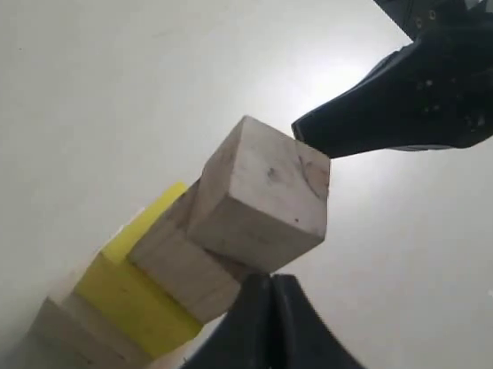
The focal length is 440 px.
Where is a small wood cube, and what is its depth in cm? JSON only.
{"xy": [259, 214], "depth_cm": 14.4}
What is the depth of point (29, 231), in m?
0.317
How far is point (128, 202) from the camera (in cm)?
36.5
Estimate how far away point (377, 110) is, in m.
0.208
